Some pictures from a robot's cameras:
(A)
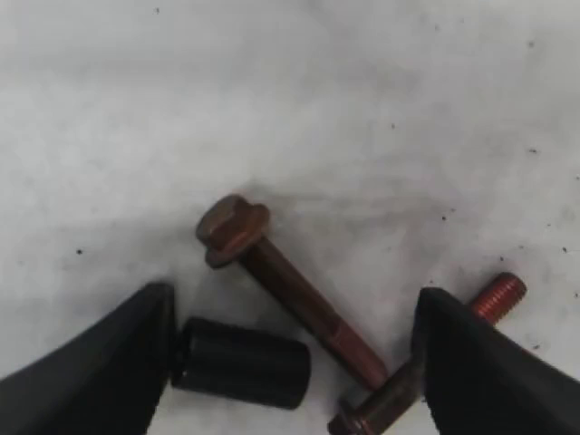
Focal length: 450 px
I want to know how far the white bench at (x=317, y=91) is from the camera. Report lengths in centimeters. About 12.5 centimeters
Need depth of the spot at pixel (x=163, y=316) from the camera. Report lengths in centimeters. About 10.8 centimeters
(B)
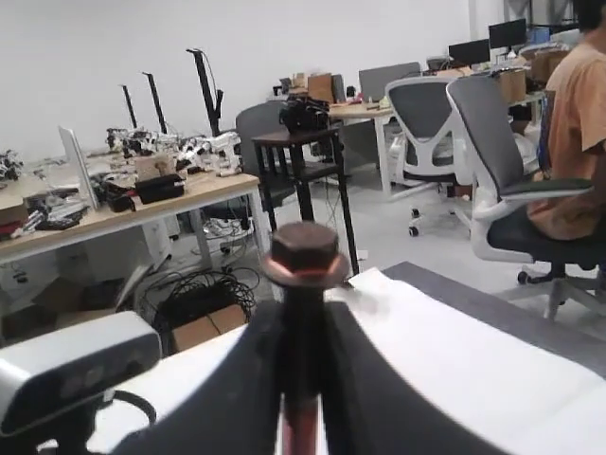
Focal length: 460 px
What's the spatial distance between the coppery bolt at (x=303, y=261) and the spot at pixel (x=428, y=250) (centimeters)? About 277.7 centimeters
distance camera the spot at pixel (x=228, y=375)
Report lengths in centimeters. About 8.2 centimeters
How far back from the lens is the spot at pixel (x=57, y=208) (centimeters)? About 187.9 centimeters
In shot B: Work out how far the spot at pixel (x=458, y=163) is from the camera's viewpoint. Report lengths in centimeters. About 277.7 centimeters
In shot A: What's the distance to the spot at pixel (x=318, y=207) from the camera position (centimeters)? About 13.2 centimeters
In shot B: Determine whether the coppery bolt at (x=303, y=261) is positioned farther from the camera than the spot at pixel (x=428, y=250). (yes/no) No
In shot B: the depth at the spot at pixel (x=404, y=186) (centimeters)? About 411.5 centimeters
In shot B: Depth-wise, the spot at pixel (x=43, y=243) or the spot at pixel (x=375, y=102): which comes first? The spot at pixel (x=43, y=243)
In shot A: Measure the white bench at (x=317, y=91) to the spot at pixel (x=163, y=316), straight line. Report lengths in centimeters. About 7.2 centimeters
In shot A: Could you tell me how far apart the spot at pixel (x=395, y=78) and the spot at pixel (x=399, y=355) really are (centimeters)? About 8.8 centimeters
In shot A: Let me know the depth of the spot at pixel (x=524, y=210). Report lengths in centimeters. About 14.7 centimeters
